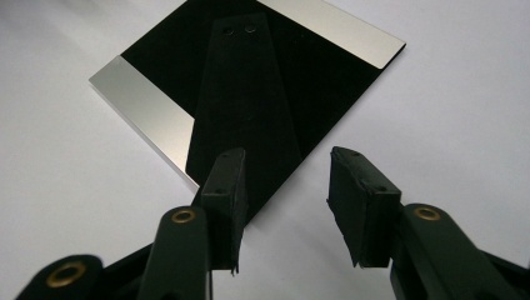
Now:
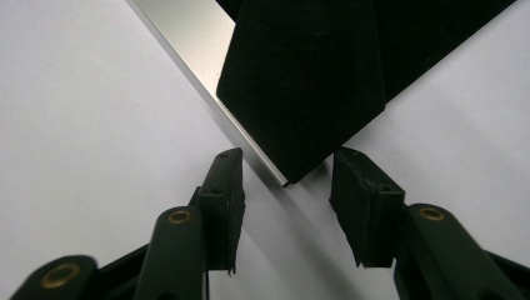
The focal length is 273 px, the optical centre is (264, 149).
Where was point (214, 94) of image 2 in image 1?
[184, 172]
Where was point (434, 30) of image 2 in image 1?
[332, 98]
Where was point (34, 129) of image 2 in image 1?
[60, 219]
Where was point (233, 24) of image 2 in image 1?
[192, 121]
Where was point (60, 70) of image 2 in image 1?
[77, 173]
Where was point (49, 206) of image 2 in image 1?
hidden
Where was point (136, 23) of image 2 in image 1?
[127, 130]
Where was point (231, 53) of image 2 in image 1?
[192, 141]
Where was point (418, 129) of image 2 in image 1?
hidden
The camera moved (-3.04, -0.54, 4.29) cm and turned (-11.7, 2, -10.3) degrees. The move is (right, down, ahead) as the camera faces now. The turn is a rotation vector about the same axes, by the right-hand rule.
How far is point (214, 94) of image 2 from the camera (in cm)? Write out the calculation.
In image 1: (184, 172)
Lens distortion: small
With the camera's turn undone = (184, 172) rotated by (11.7, -2, 10.3) degrees = (175, 100)
Parallax in x = 175 - 214 = -39 px
Pixels from centre = 175 - 264 = -89 px
Depth = (focal length * move right - pixels from centre * move ahead) / parallax = (273 * (-3.04) - (-89) * 4.29) / (-39) = (-829.92 - (-381.81)) / (-39) = -448.11 / (-39) = 11.5 cm
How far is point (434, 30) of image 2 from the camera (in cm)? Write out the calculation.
In image 1: (332, 98)
Lens distortion: small
With the camera's turn undone = (332, 98) rotated by (11.7, -2, 10.3) degrees = (339, 51)
Parallax in x = 339 - 434 = -95 px
Pixels from centre = 339 - 264 = 75 px
Depth = (focal length * move right - pixels from centre * move ahead) / parallax = (273 * (-3.04) - 75 * 4.29) / (-95) = (-829.92 - 321.75) / (-95) = -1151.67 / (-95) = 12.1 cm
